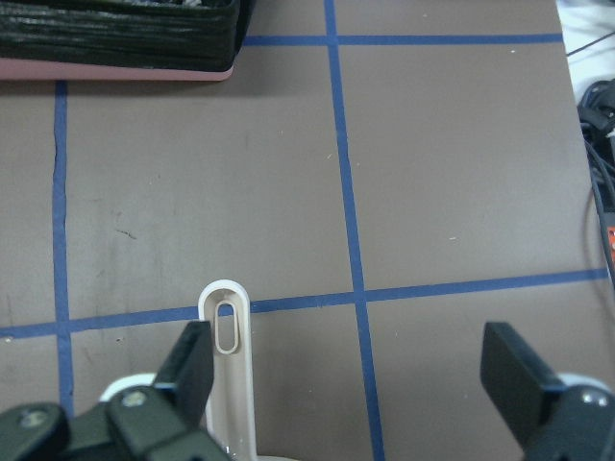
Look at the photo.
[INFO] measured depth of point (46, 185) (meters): 0.369
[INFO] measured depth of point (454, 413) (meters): 0.364
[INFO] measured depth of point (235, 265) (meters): 0.373
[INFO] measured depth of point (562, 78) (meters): 0.455
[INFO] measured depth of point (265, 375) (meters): 0.356
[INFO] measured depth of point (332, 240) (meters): 0.387
